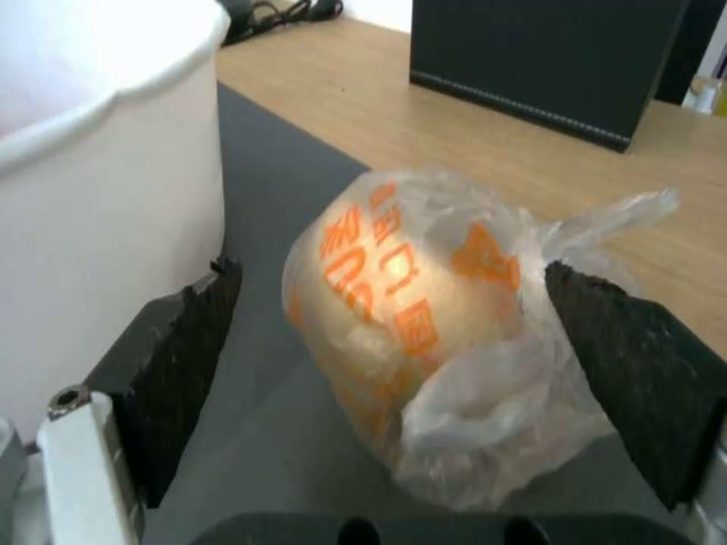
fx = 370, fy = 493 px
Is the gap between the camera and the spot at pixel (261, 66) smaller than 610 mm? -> Yep
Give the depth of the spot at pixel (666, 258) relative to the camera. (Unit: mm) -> 223 mm
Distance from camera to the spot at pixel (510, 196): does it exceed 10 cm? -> Yep
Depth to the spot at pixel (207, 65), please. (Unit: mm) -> 162 mm
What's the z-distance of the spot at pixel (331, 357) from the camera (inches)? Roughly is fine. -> 5 in
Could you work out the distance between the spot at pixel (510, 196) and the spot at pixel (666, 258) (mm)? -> 95 mm
